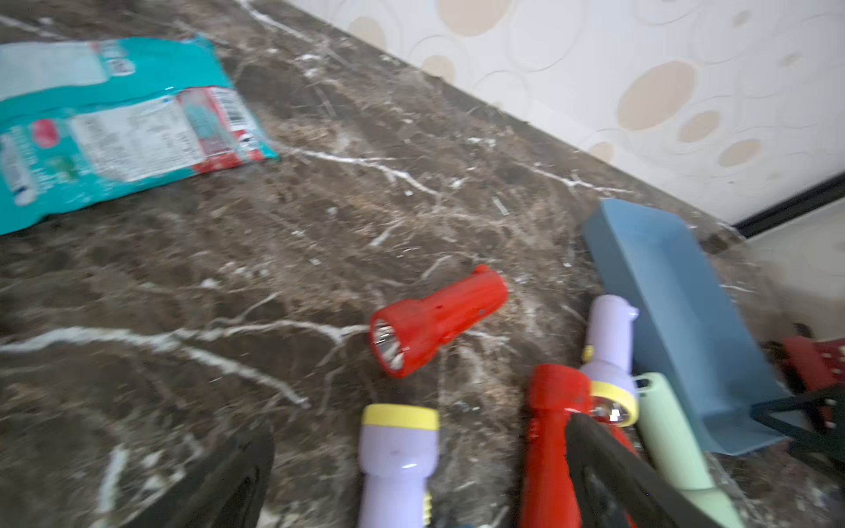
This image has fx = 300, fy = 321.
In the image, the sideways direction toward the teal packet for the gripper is left.
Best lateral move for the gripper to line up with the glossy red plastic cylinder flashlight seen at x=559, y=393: right.
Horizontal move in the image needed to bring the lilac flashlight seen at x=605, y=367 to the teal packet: left.
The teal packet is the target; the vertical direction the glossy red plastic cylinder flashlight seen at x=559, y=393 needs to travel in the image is up.
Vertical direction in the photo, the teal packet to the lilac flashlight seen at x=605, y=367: down.
